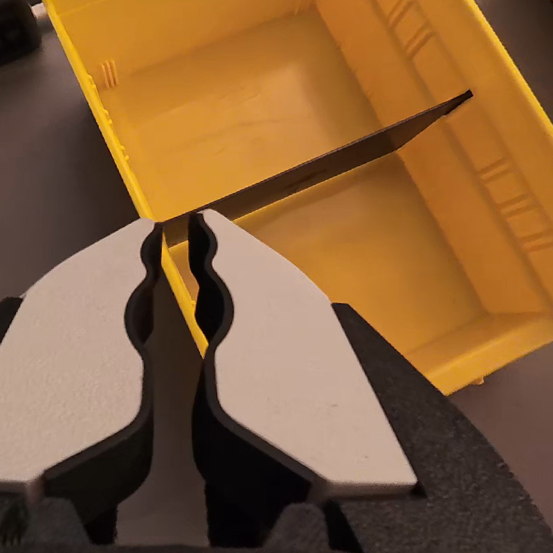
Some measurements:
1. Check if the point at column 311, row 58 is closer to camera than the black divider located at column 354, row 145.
No
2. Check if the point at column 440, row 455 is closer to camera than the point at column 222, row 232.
Yes
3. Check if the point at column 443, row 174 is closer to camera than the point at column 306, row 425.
No
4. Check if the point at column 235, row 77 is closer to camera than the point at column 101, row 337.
No
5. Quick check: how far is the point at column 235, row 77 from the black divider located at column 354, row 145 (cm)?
About 11.8 cm
